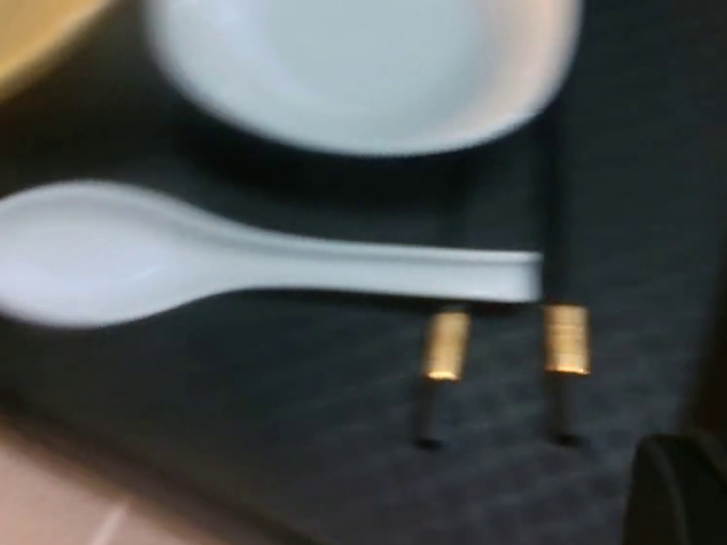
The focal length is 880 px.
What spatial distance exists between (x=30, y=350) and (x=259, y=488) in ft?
0.262

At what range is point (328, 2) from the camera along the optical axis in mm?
303

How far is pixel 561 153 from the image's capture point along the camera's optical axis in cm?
28.1

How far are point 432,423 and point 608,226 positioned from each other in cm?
8.3

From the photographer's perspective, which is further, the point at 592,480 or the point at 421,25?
the point at 421,25

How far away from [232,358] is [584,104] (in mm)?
140

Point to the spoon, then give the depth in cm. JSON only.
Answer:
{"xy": [173, 259], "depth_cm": 26.9}

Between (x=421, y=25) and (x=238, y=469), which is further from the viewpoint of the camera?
(x=421, y=25)

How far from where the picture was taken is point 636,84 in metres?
0.290

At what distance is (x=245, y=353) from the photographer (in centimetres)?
26.1

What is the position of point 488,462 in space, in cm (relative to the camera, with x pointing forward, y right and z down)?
(24.8, 3.5, 5.4)

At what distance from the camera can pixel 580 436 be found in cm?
24.9

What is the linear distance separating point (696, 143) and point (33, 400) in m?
0.218

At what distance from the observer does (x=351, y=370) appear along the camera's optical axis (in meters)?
0.258

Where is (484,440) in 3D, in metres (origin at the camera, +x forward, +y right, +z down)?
(0.250, 0.034, 0.048)

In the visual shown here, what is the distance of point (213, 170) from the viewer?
28.2 centimetres

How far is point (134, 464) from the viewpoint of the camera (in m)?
0.250
